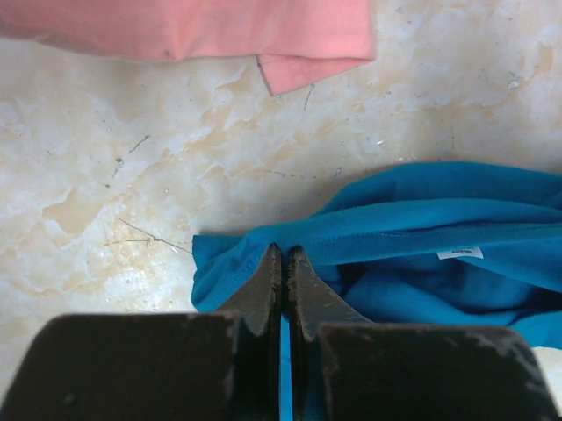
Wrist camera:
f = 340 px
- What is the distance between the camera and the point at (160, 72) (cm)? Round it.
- 23 cm
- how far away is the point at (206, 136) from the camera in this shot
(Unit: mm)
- 239 mm
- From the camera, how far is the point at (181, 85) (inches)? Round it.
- 9 in
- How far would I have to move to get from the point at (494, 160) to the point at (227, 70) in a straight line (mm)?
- 201 mm
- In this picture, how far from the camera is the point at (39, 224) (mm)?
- 244 mm
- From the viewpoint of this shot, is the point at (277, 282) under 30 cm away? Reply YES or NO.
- YES
